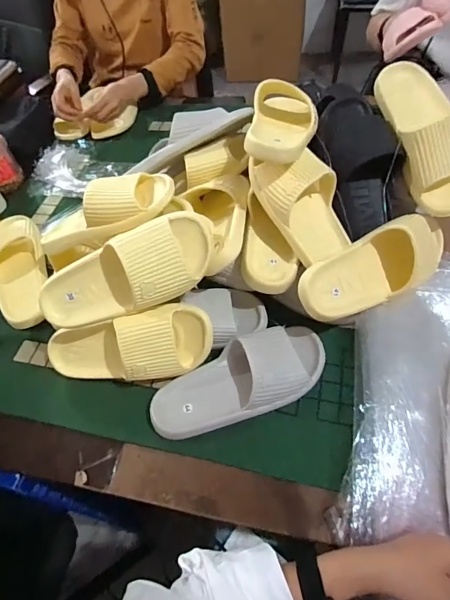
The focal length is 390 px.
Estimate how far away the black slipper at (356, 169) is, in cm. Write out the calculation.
Edge pixels: (331, 85), (382, 225)
Real size parallel to the image plane ~ 23.1 cm
Size in pixels = sqrt((382 - 331)**2 + (225 - 85)**2) = 149 px
Distance from the camera = focal length * real size / size in pixels = 390 * 23.1 / 149 = 60.5 cm
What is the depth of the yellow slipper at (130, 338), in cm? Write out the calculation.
Edge pixels: (51, 366), (212, 329)
Real size parallel to the image plane ~ 24.3 cm
Size in pixels = sqrt((212 - 51)**2 + (366 - 329)**2) = 165 px
Distance from the camera = focal length * real size / size in pixels = 390 * 24.3 / 165 = 57.4 cm
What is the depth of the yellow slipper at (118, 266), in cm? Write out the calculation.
Edge pixels: (43, 314), (213, 236)
Real size parallel to the image plane ~ 25.9 cm
Size in pixels = sqrt((213 - 43)**2 + (314 - 236)**2) = 187 px
Distance from the camera = focal length * real size / size in pixels = 390 * 25.9 / 187 = 54.0 cm
